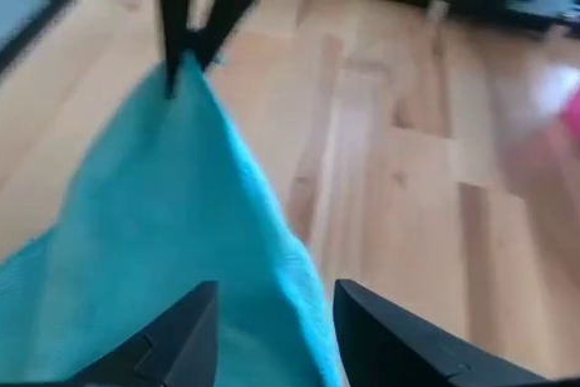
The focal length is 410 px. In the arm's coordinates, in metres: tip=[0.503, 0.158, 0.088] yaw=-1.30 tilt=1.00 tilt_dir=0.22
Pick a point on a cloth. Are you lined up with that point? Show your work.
Cloth: at (273, 332)
Spot straight below the gripper: (250, 383)
Offset right in the image ≈ 0.010 m
Offset up in the image ≈ 0.020 m
Image right, in the arm's axes = (cos(yaw), sin(yaw)) = (cos(-1.30), sin(-1.30)) = (0.267, -0.964)
Image up, in the arm's axes = (-sin(yaw), cos(yaw)) = (0.964, 0.267)
Move = offset right · image right + offset up · image up = 0.010 · (0.267, -0.964) + 0.020 · (0.964, 0.267) = (0.022, -0.004) m
Goal = tip + move = (0.503, 0.158) + (0.022, -0.004) = (0.525, 0.154) m
Distance to move = √(0.022² + (-0.004)²) = 0.022 m
Lined up (within 0.02 m)? 0.022 ≥ 0.02, so no
